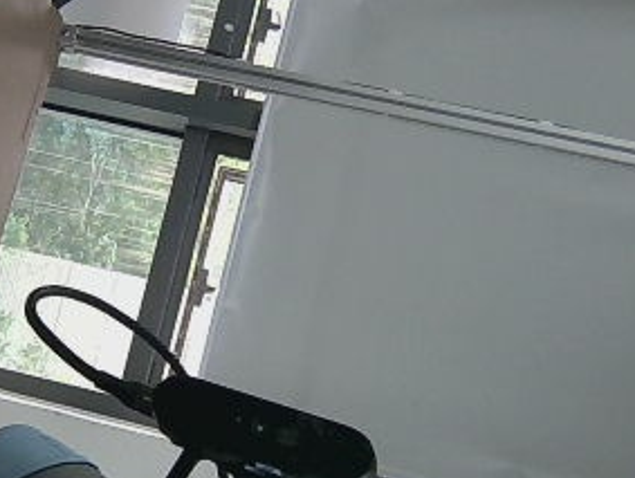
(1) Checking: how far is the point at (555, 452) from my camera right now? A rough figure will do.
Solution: 257 centimeters
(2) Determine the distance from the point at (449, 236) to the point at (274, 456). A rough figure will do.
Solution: 228 centimeters
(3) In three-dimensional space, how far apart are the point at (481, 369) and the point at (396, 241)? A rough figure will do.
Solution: 37 centimeters
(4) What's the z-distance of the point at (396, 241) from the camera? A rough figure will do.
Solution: 264 centimeters
